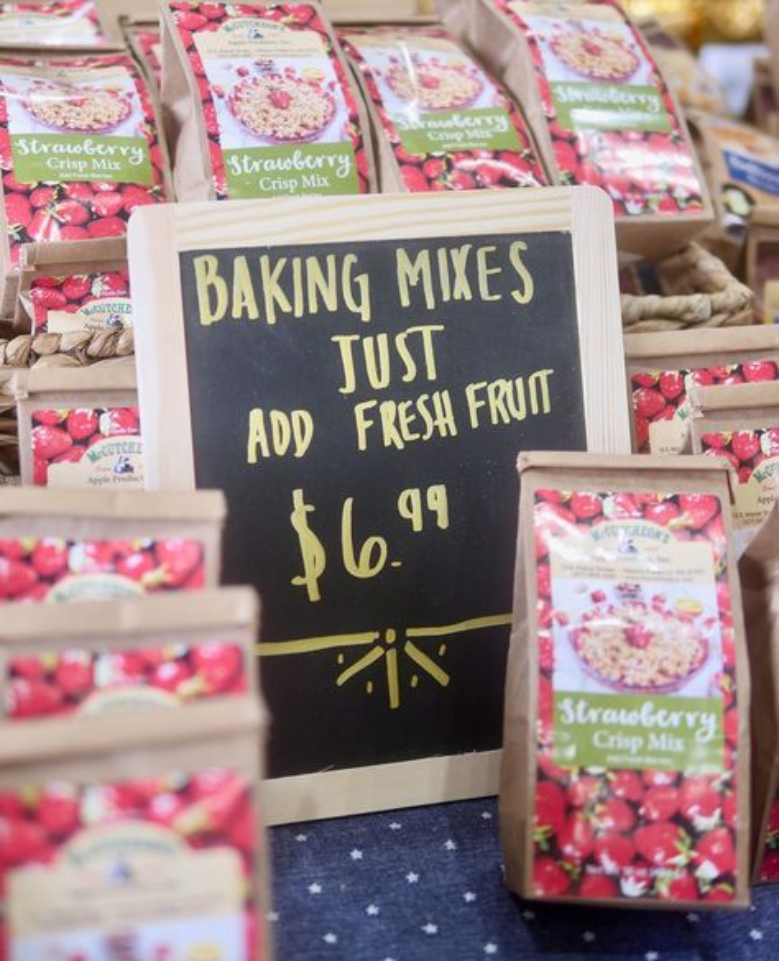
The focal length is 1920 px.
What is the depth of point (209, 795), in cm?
77.8
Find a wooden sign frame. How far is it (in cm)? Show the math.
Pixel: (365, 227)
Edges: (355, 809), (375, 197)
Apparent size = √((375 − 355)² + (809 − 197)²) = 612 px
True size ≈ 31.7 cm
Distance = focal length × true size ÷ apparent size = 1920 × 31.7 ÷ 612 = 99.5 cm
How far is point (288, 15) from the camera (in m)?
1.16
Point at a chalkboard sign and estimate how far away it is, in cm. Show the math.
Pixel: (377, 452)
Edges: (372, 807), (382, 201)
Apparent size = √((382 − 372)² + (807 − 201)²) = 606 px
True size ≈ 31.3 cm
Distance = focal length × true size ÷ apparent size = 1920 × 31.3 ÷ 606 = 99.2 cm
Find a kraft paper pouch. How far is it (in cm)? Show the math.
Pixel: (625, 687)
Edges: (622, 457), (631, 904)
Apparent size = √((631 − 622)² + (904 − 457)²) = 447 px
True size ≈ 20.8 cm
Distance = focal length × true size ÷ apparent size = 1920 × 20.8 ÷ 447 = 89.3 cm
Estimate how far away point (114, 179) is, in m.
1.07
